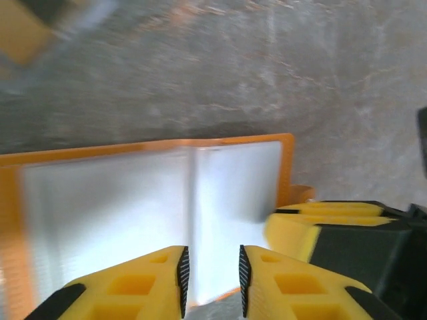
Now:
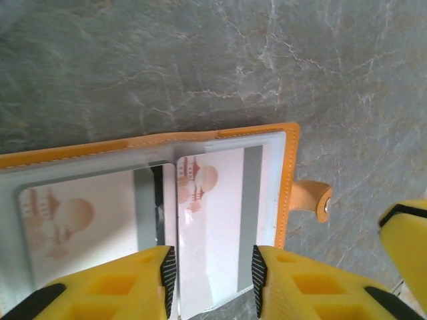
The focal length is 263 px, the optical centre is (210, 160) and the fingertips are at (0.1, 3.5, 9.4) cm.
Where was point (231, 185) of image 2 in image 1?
[234, 188]
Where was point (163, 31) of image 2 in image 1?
[178, 55]
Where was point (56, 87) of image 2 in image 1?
[93, 100]
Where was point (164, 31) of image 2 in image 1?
[179, 55]
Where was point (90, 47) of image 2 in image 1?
[120, 69]
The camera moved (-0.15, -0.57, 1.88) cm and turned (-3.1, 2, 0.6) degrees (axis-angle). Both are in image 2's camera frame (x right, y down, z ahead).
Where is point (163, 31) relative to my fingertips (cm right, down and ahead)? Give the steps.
Match in image 1: (178, 55)
Lens distortion: small
Corrected for the turn = (178, 55) rotated by (3.1, -2, -0.6) degrees = (167, 38)
Shift in y = 38 - 31 = 7 px, too small to triangulate
Depth ~ 10.4 cm
Right of the camera = (x - centre x) * depth / focal length = (163 - 210) * 10.4 / 263 = -1.9 cm
Down from the camera = (y - centre y) * depth / focal length = (31 - 160) * 10.4 / 263 = -5.1 cm
Offset = (right, down, depth) - fingertips = (-1.9, -5.1, 10.4) - (0.1, 3.5, 9.4) = (-2.0, -8.6, 1.0) cm
Between the fingers? no
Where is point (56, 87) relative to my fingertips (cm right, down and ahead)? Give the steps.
Match in image 1: (93, 100)
Lens distortion: small
Corrected for the turn = (93, 100) rotated by (3.1, -2, -0.6) degrees = (79, 85)
Shift in x = 79 - 56 = 23 px
Pixels from centre = 79 - 210 = -131 px
Depth = (focal length * move right - pixels from centre * move ahead) / shift = (263 * (-0.15) - (-131) * 1.88) / 23 = (-39.45 - (-246.28)) / 23 = 206.83 / 23 = 9.0 cm
Right of the camera = (x - centre x) * depth / focal length = (56 - 210) * 9.0 / 263 = -5.3 cm
Down from the camera = (y - centre y) * depth / focal length = (87 - 160) * 9.0 / 263 = -2.5 cm
Offset = (right, down, depth) - fingertips = (-5.3, -2.5, 9.0) - (0.1, 3.5, 9.4) = (-5.4, -6.0, -0.4) cm
Between the fingers? no
